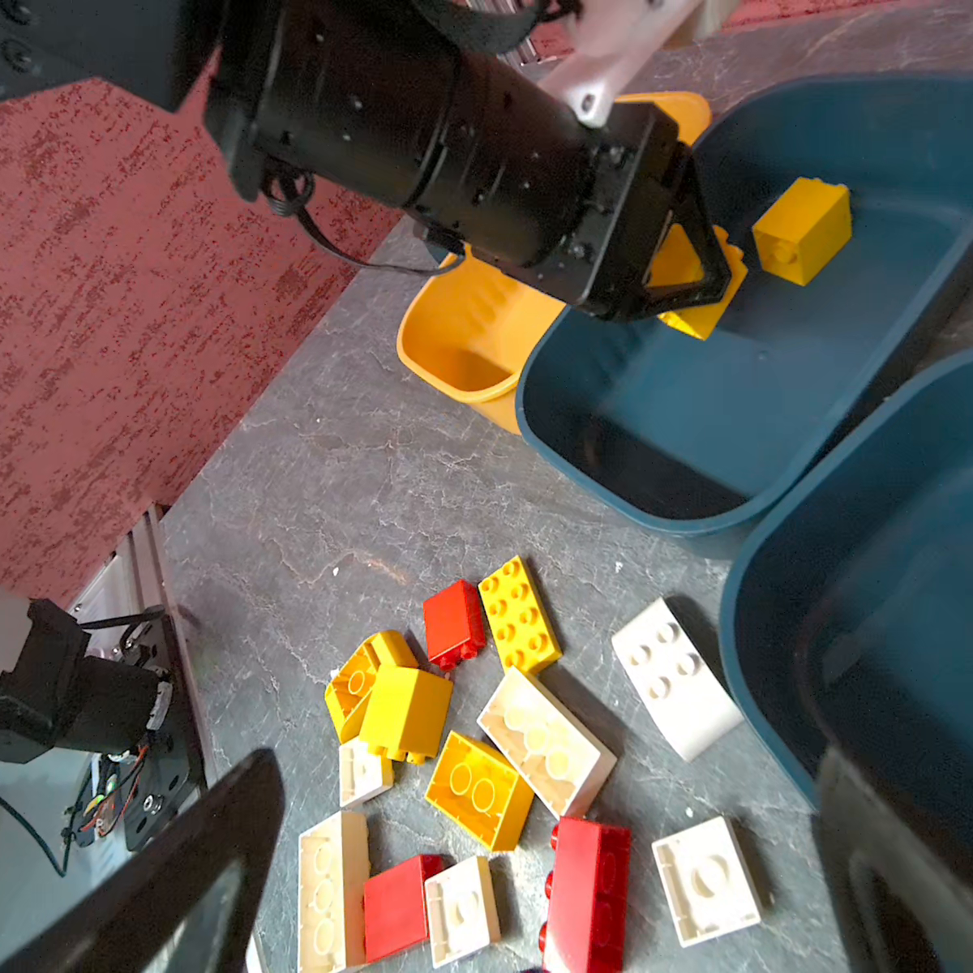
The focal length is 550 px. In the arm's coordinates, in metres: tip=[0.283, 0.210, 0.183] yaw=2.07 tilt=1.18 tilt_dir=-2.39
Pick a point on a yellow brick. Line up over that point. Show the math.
Yellow brick: at (520, 626)
Going straight down, the gripper lands at: (760, 853)
Error right in the picture ≈ -0.105 m
Error up in the picture ≈ 0.104 m
Picture right, in the arm's axes = (cos(yaw), sin(yaw)) = (cos(2.07), sin(2.07)) = (-0.479, 0.878)
Picture up, in the arm's axes = (-sin(yaw), cos(yaw)) = (-0.878, -0.479)
Move = error right × picture right + error up × picture up = -0.105 × (-0.479, 0.878) + 0.104 × (-0.878, -0.479) = (-0.041, -0.142) m
Target = tip + move = (0.283, 0.210) + (-0.041, -0.142) = (0.242, 0.068) m
Distance to move = √((-0.041)² + (-0.142)²) = 0.148 m
Already lined up (within 0.02 m)? 0.148 ≥ 0.02, so no
